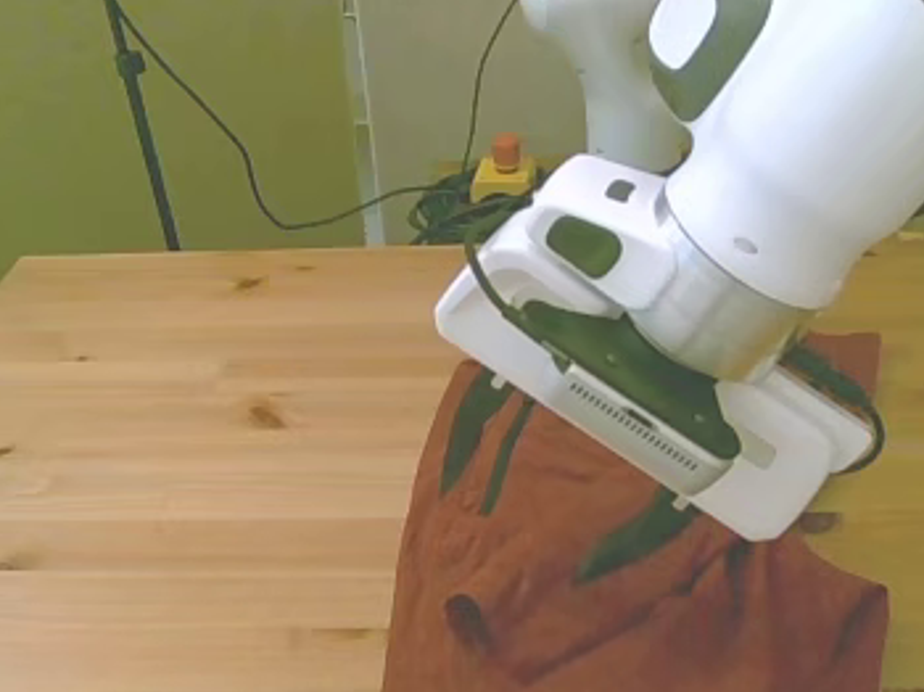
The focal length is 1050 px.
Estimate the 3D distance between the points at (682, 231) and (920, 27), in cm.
11.7
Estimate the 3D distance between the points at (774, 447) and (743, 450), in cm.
1.4
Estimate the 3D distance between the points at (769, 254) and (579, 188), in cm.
9.4
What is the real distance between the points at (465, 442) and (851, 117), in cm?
25.8
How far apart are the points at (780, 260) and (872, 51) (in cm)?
8.6
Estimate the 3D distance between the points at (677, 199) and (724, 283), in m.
0.041
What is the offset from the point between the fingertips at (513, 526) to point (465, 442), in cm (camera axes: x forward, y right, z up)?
-3.2, -2.6, 5.0
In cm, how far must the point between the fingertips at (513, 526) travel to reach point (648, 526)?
8.1
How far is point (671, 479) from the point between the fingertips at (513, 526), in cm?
11.0
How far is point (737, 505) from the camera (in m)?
0.496
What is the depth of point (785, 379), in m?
0.473
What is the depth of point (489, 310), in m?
0.491
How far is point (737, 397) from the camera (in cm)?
46.9
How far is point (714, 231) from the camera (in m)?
0.415
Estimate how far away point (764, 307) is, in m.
0.420
